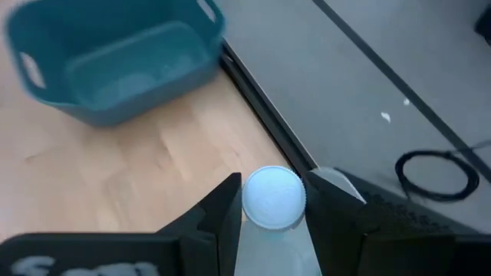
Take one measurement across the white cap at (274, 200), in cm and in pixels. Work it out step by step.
Physical size ≈ 2.5 cm
Edge pixels: (274, 165), (274, 229)
Apparent size = 229 − 165 = 64 px
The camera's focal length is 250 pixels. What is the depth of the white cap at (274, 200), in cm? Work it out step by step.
Depth = focal length × physical size / apparent size = 250 × 2.5 / 64 = 9.8 cm
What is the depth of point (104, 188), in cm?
26.5
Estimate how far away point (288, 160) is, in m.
0.289
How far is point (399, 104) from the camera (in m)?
1.310
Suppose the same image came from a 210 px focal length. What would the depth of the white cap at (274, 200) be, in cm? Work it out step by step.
Depth = focal length × physical size / apparent size = 210 × 2.5 / 64 = 8.2 cm
